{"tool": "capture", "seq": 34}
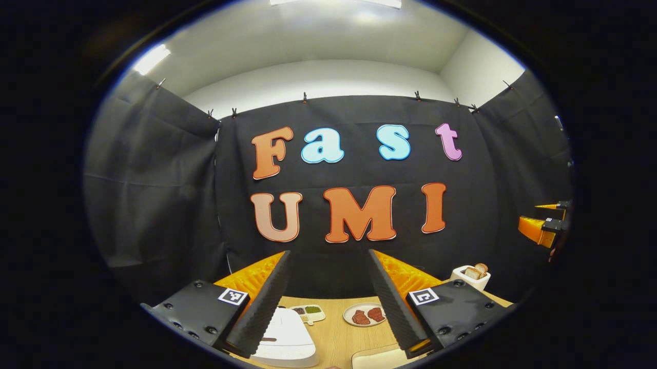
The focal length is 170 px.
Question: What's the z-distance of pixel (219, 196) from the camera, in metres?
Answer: Close to 0.945 meters.

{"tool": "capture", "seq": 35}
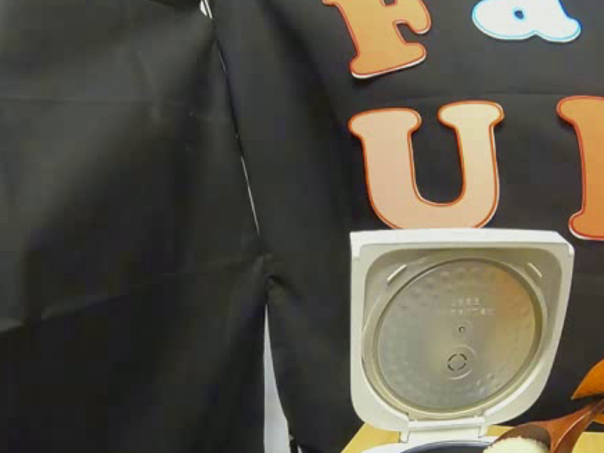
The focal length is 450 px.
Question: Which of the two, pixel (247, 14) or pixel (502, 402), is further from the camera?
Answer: Pixel (247, 14) is further.

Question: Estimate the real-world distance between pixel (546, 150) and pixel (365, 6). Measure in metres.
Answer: Somewhere around 0.563 meters.

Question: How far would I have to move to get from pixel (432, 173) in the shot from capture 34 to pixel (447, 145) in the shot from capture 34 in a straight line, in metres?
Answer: roughly 0.216 meters

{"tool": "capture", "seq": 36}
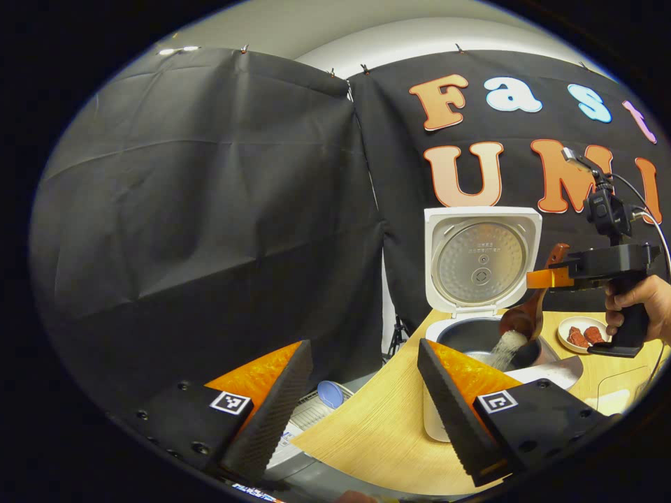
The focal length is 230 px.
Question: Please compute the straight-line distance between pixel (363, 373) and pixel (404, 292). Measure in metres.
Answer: That's roughly 0.612 meters.

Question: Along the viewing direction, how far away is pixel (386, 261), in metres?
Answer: Roughly 1.117 meters.

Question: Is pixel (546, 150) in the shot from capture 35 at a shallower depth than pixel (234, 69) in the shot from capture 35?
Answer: Yes.

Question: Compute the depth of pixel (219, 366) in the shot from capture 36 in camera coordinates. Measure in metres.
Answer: 0.531 meters, roughly.

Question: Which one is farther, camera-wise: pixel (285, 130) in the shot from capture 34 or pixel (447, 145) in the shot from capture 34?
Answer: Pixel (285, 130) in the shot from capture 34 is deeper.

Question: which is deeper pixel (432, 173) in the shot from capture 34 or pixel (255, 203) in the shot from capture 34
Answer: It's pixel (255, 203) in the shot from capture 34.

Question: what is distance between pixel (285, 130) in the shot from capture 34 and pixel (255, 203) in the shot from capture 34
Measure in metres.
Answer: ~0.537 meters

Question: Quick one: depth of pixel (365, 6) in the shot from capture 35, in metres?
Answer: About 0.968 meters from the camera.

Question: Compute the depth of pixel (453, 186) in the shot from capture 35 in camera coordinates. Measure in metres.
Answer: I'd estimate 0.878 meters.

